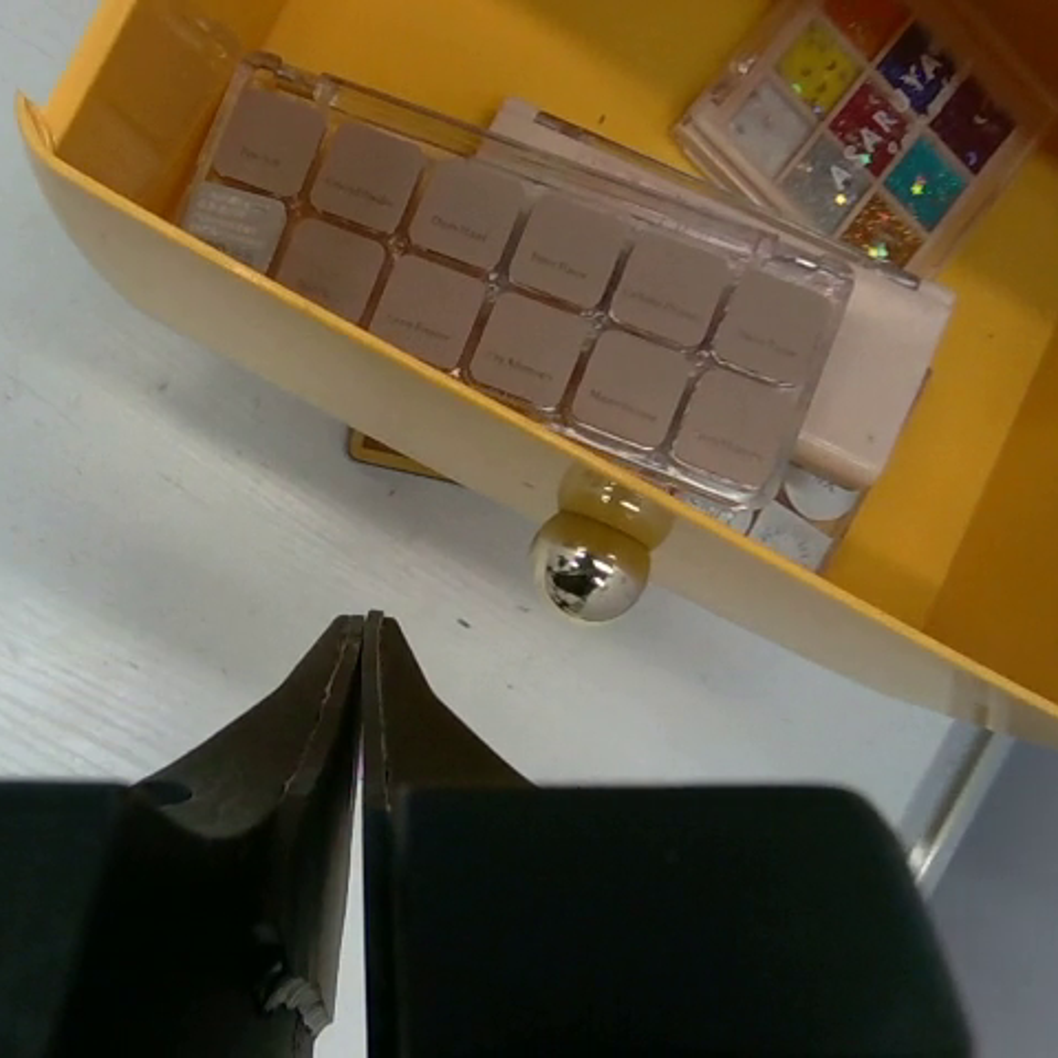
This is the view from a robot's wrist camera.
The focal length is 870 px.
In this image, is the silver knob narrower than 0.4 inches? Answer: No.
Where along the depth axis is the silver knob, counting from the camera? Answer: 6.1 inches.
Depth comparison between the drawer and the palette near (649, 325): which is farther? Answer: The drawer.
